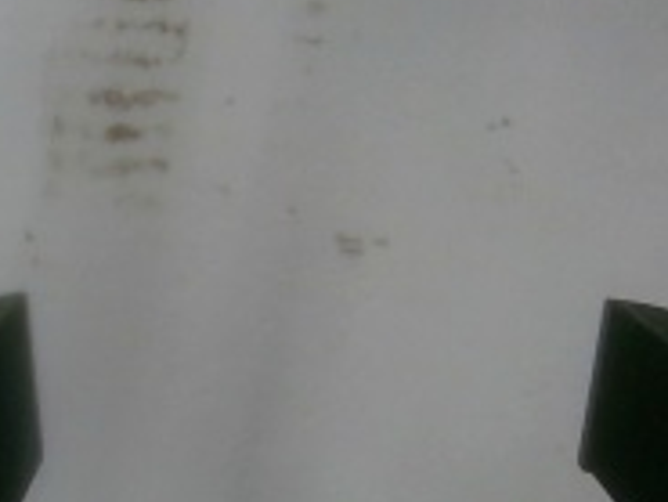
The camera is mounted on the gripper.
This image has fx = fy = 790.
Prompt: Need depth of point column 352, row 272 from the camera.
Response: 24.8 cm or so.

Prompt: Is point column 269, row 438 less than 40 cm from the camera?
Response: yes

Prompt: What's the camera depth reading for point column 583, row 124?
Response: Close to 25.5 cm.

Prompt: Find the distance between point column 604, row 139 and point column 583, row 124.
Response: I get 0.8 cm.

Prompt: Estimate the real-world distance between point column 637, row 120 and point column 312, row 95.
Response: About 9.9 cm, straight-line.

Prompt: Check whether the distance from the camera to point column 312, row 95 exceeds 19 cm.
Response: yes

Prompt: What is the Euclidean distance between point column 352, row 272 and point column 269, row 438?
Response: approx 5.8 cm

